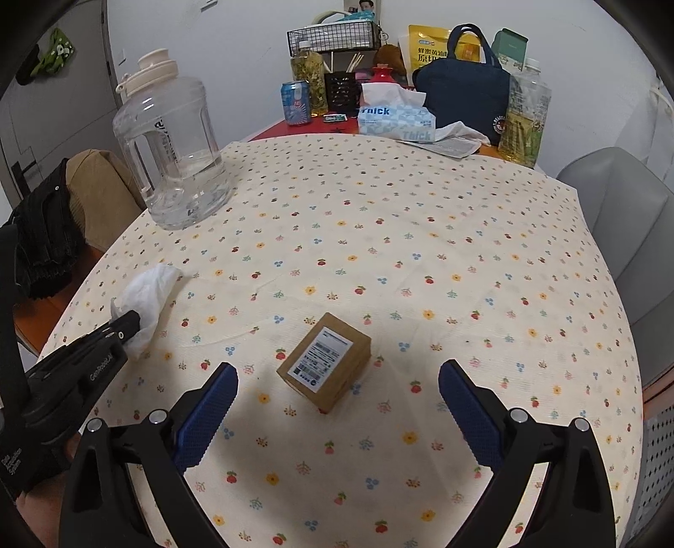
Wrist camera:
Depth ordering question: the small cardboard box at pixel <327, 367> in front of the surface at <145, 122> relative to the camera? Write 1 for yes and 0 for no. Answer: 1
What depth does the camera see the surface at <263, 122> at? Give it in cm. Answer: 85.0
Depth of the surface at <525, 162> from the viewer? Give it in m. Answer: 0.359
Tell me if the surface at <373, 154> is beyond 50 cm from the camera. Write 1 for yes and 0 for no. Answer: 0
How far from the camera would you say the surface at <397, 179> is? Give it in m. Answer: 0.305
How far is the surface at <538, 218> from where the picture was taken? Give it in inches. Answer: 9.9
